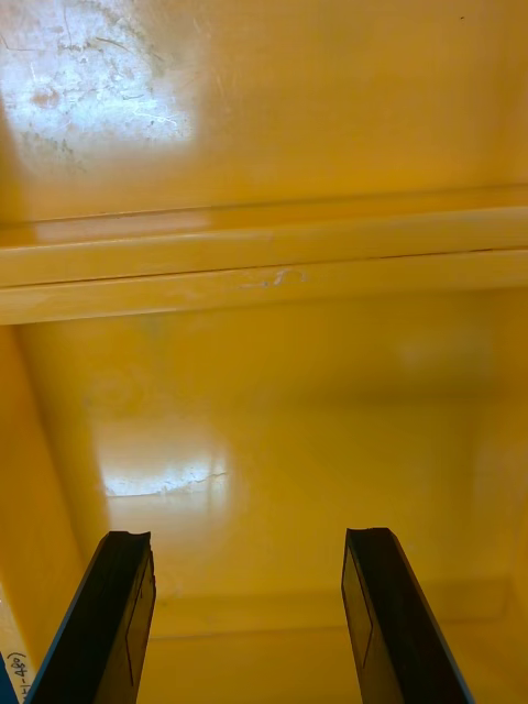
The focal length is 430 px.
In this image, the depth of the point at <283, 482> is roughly 0.274 metres.
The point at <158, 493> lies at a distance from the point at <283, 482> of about 0.080 metres.
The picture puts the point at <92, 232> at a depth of 0.179 metres.
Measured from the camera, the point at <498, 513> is 0.282 metres away.
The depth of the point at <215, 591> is 0.307 metres.
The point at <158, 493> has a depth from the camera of 0.277 metres.
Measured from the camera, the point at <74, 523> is 0.286 metres away.
